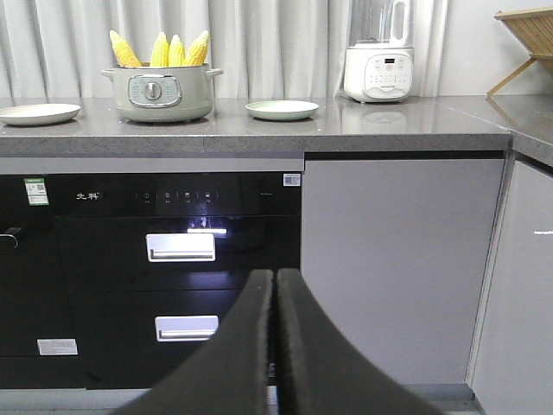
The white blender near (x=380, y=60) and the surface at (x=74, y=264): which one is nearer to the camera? the surface at (x=74, y=264)
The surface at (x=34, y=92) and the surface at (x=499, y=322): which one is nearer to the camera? the surface at (x=499, y=322)
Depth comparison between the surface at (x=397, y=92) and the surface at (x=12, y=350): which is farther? the surface at (x=397, y=92)
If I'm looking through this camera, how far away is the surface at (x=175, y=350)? 117.3 cm
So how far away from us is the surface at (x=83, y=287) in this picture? 109.5 cm
